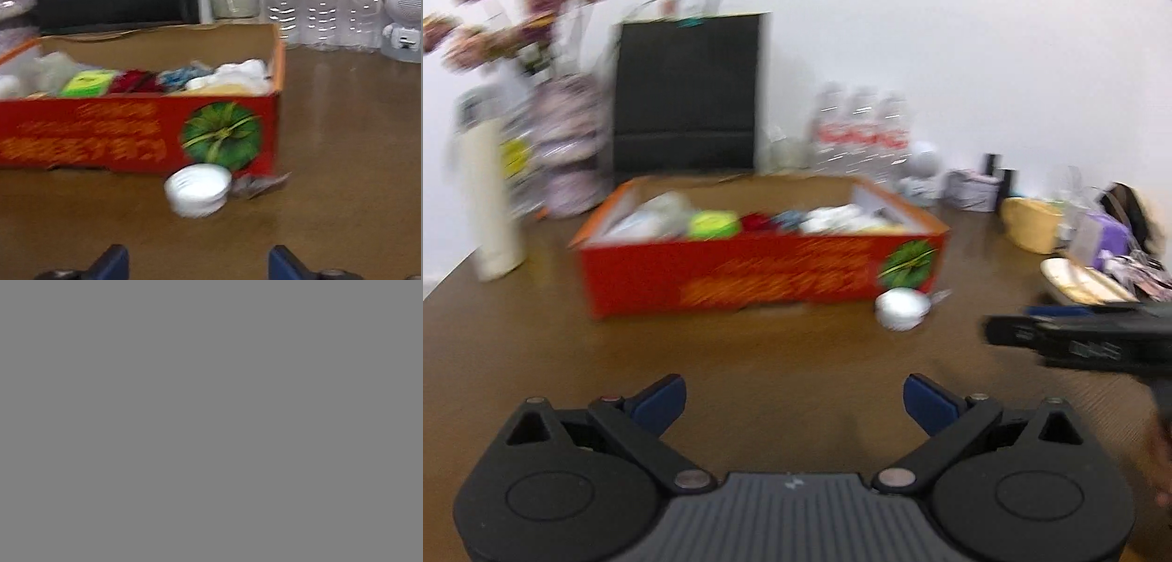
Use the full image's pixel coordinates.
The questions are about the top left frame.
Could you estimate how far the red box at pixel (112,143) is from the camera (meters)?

Roughly 0.306 m.

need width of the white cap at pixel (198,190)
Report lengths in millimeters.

About 47 mm, judging by the image.

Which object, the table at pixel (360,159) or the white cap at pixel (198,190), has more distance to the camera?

The more distant is the table.

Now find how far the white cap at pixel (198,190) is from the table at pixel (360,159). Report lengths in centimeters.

Somewhere around 14.5 cm.

